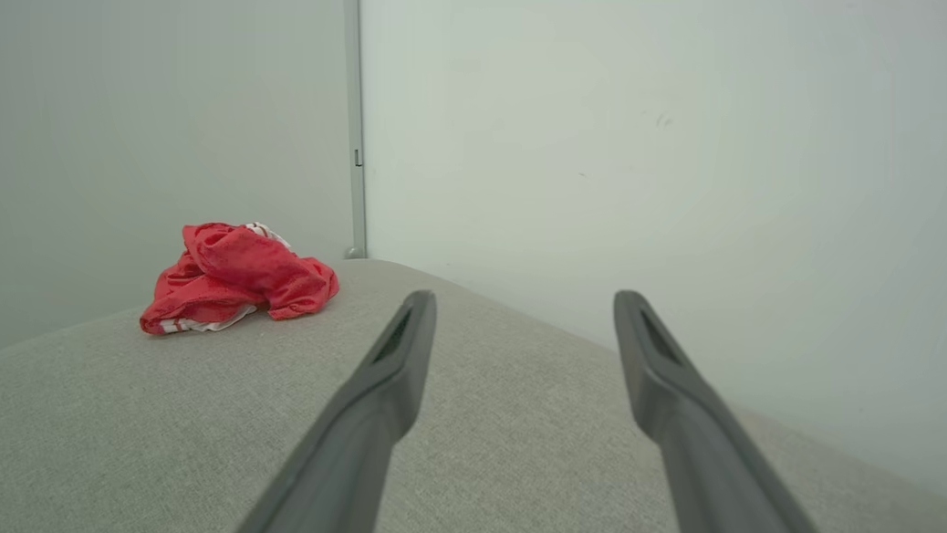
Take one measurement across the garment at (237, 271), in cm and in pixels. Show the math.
Actual span ≈ 9.8 cm
Endpoints: (235, 226), (240, 321)
Apparent span = √((240 - 235)² + (321 - 226)²) = 95 px
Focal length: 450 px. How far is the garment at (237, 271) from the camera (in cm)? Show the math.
Depth = focal length × actual span / apparent span = 450 × 9.8 / 95 = 46.4 cm
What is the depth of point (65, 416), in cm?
31.6
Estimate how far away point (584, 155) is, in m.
0.657
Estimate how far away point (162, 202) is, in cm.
70.6
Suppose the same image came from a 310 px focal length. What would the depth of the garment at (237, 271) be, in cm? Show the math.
Depth = focal length × actual span / apparent span = 310 × 9.8 / 95 = 32.0 cm
